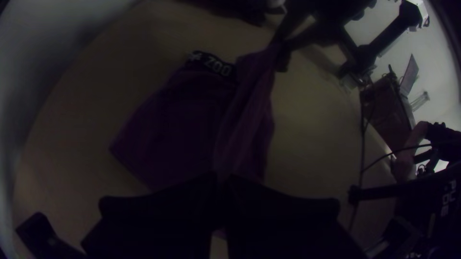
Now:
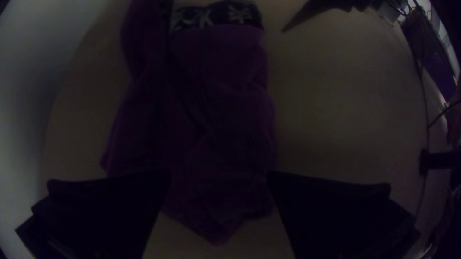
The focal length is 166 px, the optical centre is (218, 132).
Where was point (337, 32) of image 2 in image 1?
[296, 96]
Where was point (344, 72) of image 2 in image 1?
[291, 125]
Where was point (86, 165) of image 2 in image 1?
[87, 148]
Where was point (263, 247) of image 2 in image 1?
[221, 228]
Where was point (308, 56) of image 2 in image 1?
[269, 110]
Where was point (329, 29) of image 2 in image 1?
[291, 93]
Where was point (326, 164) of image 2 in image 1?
[267, 179]
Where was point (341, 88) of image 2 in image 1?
[286, 134]
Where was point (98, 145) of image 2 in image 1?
[105, 134]
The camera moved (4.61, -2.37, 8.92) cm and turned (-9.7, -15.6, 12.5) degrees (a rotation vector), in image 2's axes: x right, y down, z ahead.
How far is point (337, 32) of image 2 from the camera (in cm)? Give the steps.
In image 1: (296, 96)
Lens distortion: too large to triangulate
Depth by eye ≈ 16.2 cm
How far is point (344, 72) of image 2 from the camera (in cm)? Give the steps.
In image 1: (291, 125)
Lens distortion: too large to triangulate
Depth by eye ≈ 15.4 cm
